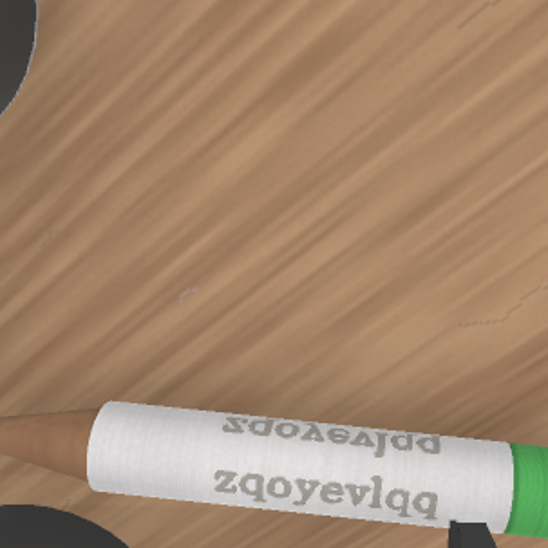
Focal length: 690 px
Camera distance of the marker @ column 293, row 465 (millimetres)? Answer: around 122 mm
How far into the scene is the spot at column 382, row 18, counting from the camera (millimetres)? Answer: around 110 mm
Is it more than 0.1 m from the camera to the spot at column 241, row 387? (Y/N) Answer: Y
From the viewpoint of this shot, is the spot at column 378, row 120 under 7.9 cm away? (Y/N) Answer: N
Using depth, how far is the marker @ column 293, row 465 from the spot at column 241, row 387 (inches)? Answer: around 0.8 in
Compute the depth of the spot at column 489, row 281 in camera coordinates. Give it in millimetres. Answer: around 121 mm
